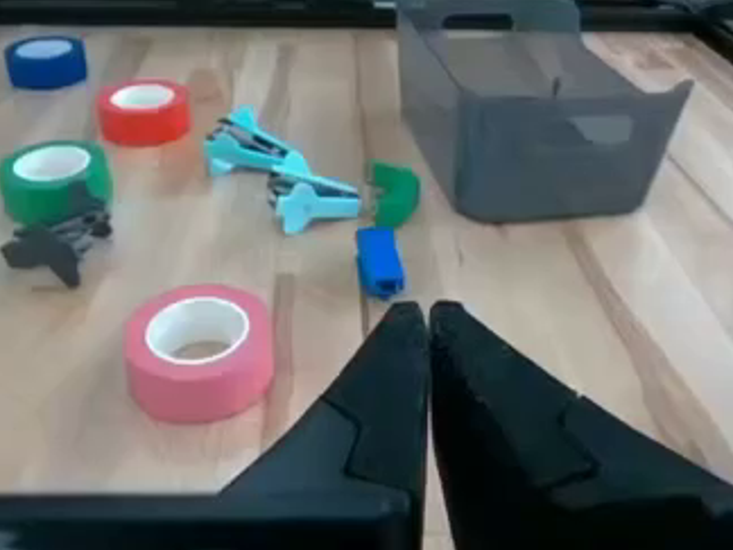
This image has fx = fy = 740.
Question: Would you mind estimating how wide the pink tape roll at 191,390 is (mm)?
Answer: It's about 59 mm across.

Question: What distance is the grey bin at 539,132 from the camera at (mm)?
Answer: The camera is 397 mm from the grey bin at 539,132.

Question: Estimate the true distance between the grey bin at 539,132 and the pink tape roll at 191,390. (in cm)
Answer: Estimated: 22.5 cm.

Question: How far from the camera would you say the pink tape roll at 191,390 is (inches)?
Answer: The pink tape roll at 191,390 sits about 11.4 in away.

